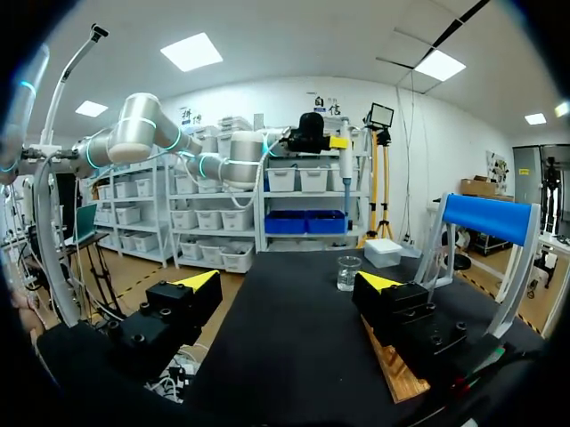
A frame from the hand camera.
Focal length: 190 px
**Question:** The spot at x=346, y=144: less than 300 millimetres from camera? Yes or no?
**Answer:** no

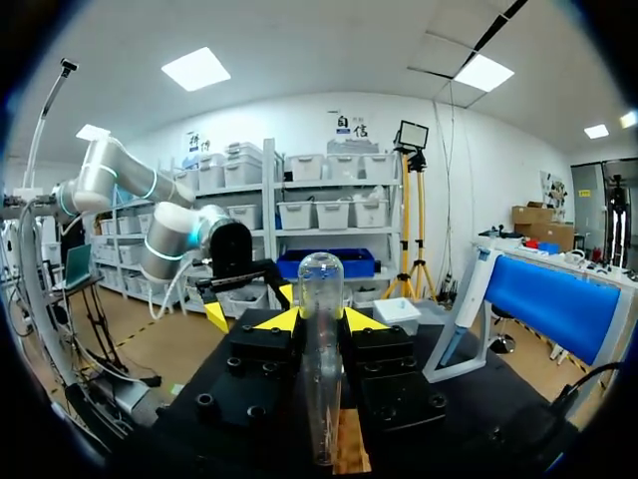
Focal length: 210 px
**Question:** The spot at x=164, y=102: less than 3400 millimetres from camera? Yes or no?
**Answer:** yes

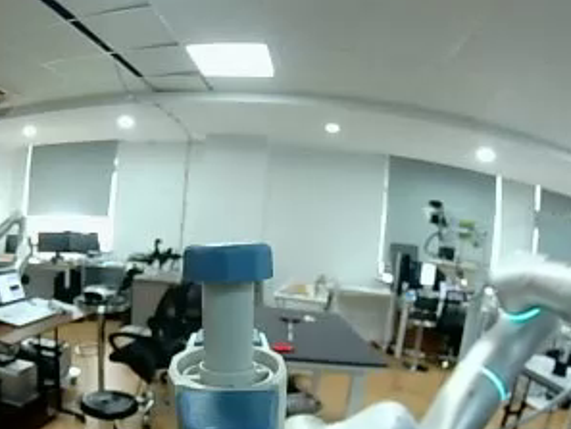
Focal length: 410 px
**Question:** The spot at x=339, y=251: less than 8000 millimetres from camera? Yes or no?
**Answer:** yes

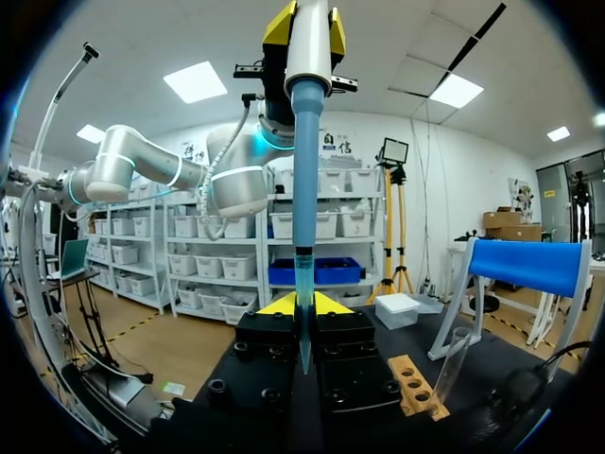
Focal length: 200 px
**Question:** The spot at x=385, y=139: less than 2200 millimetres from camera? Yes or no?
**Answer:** yes

